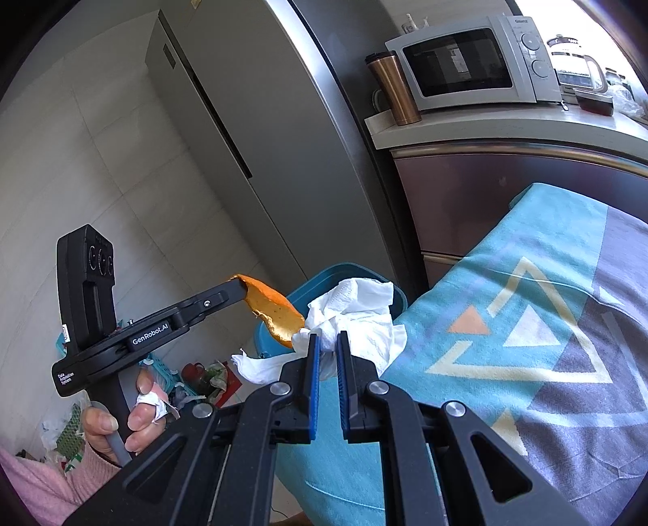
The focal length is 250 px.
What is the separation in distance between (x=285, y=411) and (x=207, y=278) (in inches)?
53.86

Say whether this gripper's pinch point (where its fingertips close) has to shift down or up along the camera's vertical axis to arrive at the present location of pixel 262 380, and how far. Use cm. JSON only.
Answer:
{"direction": "down", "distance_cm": 2.2}

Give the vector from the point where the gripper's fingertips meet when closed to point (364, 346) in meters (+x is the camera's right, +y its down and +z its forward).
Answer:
(0.020, -0.001, 0.000)

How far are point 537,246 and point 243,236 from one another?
4.505 ft

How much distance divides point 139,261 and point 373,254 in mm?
1115

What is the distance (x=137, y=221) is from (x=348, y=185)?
1060 millimetres

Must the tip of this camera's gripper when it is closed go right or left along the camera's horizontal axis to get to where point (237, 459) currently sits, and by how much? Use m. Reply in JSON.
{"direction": "left", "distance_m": 0.022}

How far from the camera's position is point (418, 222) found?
2.122 feet

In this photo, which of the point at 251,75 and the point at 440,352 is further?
the point at 251,75

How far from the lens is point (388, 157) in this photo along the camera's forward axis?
0.599 meters

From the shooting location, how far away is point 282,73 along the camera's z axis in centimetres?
43.0

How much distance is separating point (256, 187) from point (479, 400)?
94.0cm

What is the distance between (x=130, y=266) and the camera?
0.968 metres

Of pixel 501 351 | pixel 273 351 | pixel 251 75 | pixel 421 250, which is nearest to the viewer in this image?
pixel 501 351

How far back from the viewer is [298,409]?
7.2 centimetres

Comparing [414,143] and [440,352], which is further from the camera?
[414,143]

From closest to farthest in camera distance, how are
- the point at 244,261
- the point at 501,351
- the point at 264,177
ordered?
the point at 501,351
the point at 264,177
the point at 244,261

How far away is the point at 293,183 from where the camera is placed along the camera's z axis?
72.7 centimetres

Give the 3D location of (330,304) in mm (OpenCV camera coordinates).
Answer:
(3, 15, 149)

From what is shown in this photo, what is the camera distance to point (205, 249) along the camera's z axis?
4.058 ft

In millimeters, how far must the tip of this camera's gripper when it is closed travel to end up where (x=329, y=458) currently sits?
88

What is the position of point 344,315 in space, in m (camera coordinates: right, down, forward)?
(0.011, 0.020, 0.141)

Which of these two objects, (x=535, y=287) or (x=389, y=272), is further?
(x=389, y=272)

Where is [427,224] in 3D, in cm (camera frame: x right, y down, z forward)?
(28.0, -15.4, 63.3)

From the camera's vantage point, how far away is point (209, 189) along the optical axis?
3.856ft

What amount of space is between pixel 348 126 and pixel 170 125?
106.3 centimetres

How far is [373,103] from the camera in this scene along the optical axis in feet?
1.748
